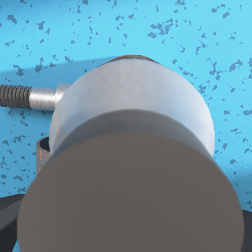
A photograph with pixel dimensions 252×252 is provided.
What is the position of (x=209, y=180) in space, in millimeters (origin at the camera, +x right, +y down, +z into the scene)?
(10, 7, 33)

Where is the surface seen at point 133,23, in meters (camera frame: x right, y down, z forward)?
(0.004, -0.053, 0.143)

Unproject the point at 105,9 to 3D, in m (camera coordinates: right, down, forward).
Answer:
(-0.010, -0.059, 0.142)

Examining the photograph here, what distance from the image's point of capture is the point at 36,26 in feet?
0.477

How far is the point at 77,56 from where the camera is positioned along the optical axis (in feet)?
0.488

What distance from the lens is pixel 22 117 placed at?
0.520 feet

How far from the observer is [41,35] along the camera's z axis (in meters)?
0.146

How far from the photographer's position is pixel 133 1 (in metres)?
0.141

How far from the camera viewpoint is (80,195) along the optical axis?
3.4cm

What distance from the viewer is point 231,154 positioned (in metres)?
0.161

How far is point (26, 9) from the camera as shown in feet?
0.470

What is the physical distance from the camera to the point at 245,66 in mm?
147
